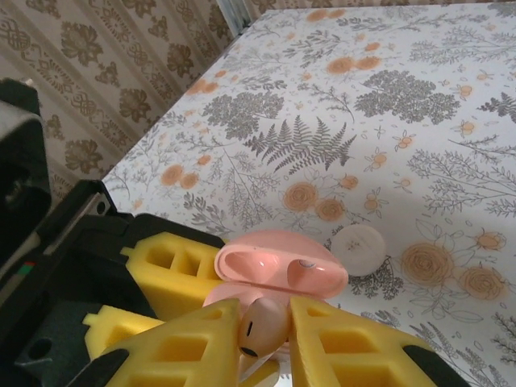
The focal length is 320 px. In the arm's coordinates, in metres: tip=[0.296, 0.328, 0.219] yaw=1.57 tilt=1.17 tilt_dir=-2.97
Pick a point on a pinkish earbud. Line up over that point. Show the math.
Pinkish earbud: pixel (262, 326)
Where the gripper would land: (264, 313)
Offset right in the picture ≈ 0.003 m
Offset up in the picture ≈ -0.007 m
Picture right, in the arm's axes = (cos(yaw), sin(yaw)) = (cos(1.57), sin(1.57)) = (0.001, 1.000)
Picture up, in the arm's axes = (-sin(yaw), cos(yaw)) = (-1.000, 0.001)
Move = offset right · picture right + offset up · picture up = 0.003 · (0.001, 1.000) + (-0.007) · (-1.000, 0.001) = (0.007, 0.003) m
New position = tip + move = (0.296, 0.328) + (0.007, 0.003) = (0.303, 0.331) m
Length of the move = √(0.007² + 0.003²) = 0.008 m
Lined up before the move (within 0.02 m)? 0.008 < 0.02, so yes
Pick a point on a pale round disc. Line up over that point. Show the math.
Pale round disc: pixel (359, 248)
Where the gripper would land: (264, 313)
Offset right in the picture ≈ 0.023 m
Offset up in the picture ≈ 0.109 m
Picture right, in the arm's axes = (cos(yaw), sin(yaw)) = (cos(1.57), sin(1.57)) = (0.001, 1.000)
Picture up, in the arm's axes = (-sin(yaw), cos(yaw)) = (-1.000, 0.001)
Move = offset right · picture right + offset up · picture up = 0.023 · (0.001, 1.000) + 0.109 · (-1.000, 0.001) = (-0.109, 0.023) m
New position = tip + move = (0.296, 0.328) + (-0.109, 0.023) = (0.187, 0.351) m
Length of the move = √((-0.109)² + 0.023²) = 0.111 m
Lined up before the move (within 0.02 m)? 0.111 ≥ 0.02, so no
